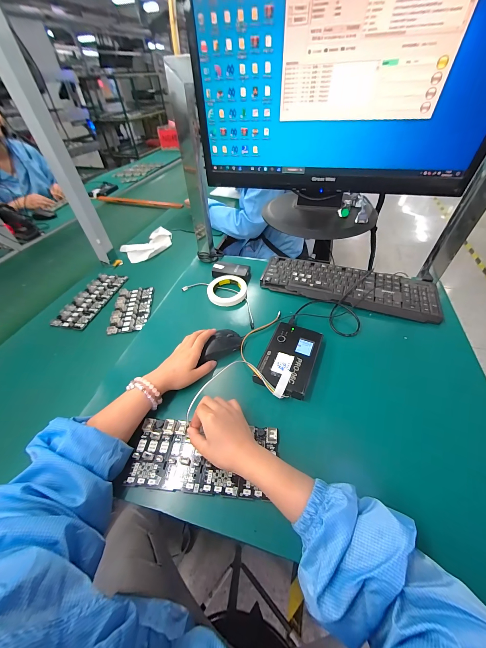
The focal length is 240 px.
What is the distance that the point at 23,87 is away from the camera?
0.507 meters

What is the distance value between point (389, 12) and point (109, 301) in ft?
2.509

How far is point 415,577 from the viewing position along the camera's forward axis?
0.226 meters

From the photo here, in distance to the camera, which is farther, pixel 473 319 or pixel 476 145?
pixel 473 319

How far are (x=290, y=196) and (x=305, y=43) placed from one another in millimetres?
245

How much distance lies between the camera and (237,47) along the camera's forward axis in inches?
15.13

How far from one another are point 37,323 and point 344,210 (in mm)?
786

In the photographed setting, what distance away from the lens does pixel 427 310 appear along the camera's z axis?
54.8 cm

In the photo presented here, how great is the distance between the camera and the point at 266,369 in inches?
17.72

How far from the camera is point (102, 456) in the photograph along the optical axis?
0.325 meters

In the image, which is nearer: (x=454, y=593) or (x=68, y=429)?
(x=454, y=593)

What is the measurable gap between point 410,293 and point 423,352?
170mm

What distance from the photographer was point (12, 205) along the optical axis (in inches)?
38.82

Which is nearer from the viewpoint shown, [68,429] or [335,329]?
[68,429]

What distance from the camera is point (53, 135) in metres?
0.577

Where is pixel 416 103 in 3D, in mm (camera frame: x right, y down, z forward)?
(274, -348, 376)

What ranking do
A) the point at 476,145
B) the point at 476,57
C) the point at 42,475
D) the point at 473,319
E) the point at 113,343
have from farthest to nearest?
the point at 473,319 > the point at 113,343 > the point at 476,145 > the point at 476,57 > the point at 42,475

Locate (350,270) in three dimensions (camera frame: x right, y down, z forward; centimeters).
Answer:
(29.4, -14.5, 64.9)

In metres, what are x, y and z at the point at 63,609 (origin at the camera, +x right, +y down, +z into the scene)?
(-0.156, 0.248, 0.207)

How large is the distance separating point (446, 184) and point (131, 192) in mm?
1452

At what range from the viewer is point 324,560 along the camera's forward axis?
0.241 metres

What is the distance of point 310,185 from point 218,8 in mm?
292

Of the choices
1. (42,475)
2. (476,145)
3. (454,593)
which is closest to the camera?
(454,593)
